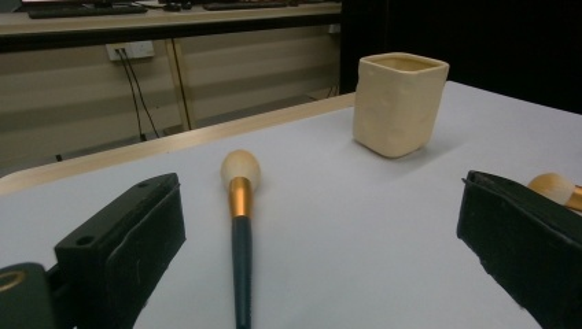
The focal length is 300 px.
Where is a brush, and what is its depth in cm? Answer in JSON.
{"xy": [548, 184], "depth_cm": 28.8}
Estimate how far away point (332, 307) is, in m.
0.203
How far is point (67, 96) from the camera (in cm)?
118.4
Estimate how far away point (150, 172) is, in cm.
34.7
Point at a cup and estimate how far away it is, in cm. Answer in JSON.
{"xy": [402, 78], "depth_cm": 31.1}
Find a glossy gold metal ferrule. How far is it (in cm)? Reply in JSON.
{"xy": [239, 188], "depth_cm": 27.6}
